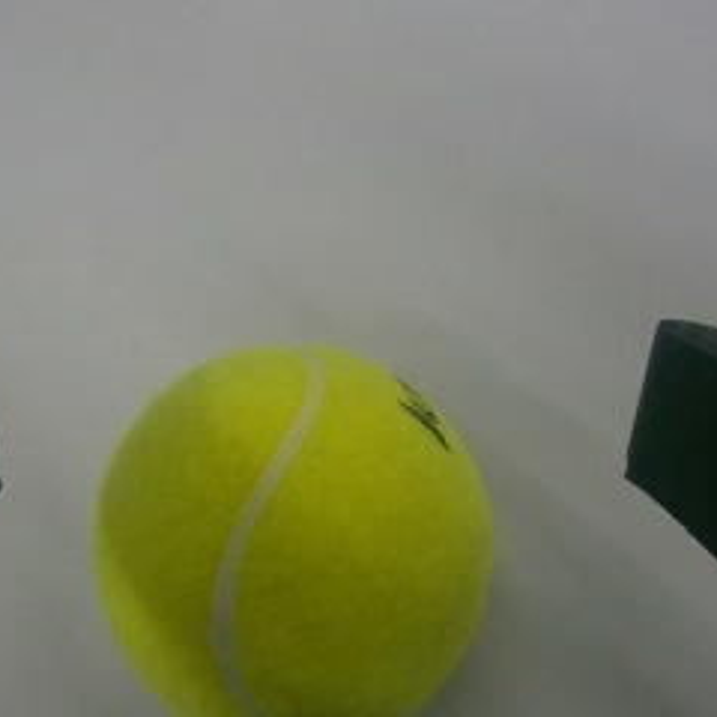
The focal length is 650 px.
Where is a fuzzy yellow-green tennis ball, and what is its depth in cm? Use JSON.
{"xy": [294, 527], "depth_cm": 8.7}
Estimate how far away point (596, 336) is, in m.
0.150
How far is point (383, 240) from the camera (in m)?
0.171
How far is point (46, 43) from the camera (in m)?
0.230
